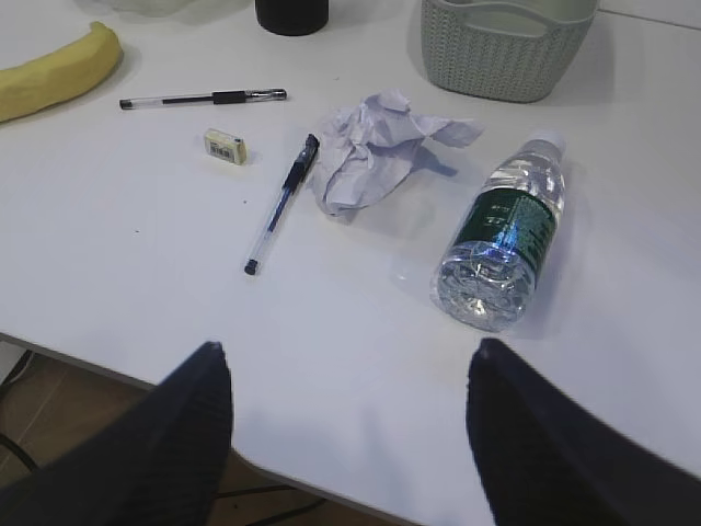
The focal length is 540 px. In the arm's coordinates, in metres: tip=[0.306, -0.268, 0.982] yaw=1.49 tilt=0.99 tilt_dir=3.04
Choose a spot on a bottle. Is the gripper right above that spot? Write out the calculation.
Bottle: pixel (503, 233)
Going straight down, the gripper lands at: (331, 491)
Offset right in the image ≈ 0.109 m
Offset up in the image ≈ 0.141 m
Image right, in the arm's axes = (cos(yaw), sin(yaw)) = (cos(1.49), sin(1.49)) = (0.081, 0.997)
Image up, in the arm's axes = (-sin(yaw), cos(yaw)) = (-0.997, 0.081)
Move = offset right · image right + offset up · image up = 0.109 · (0.081, 0.997) + 0.141 · (-0.997, 0.081) = (-0.132, 0.120) m
New position = tip + move = (0.306, -0.268) + (-0.132, 0.120) = (0.174, -0.148) m
Distance to move = √((-0.132)² + 0.120²) = 0.178 m
Lined up (within 0.02 m)? 0.178 ≥ 0.02, so no
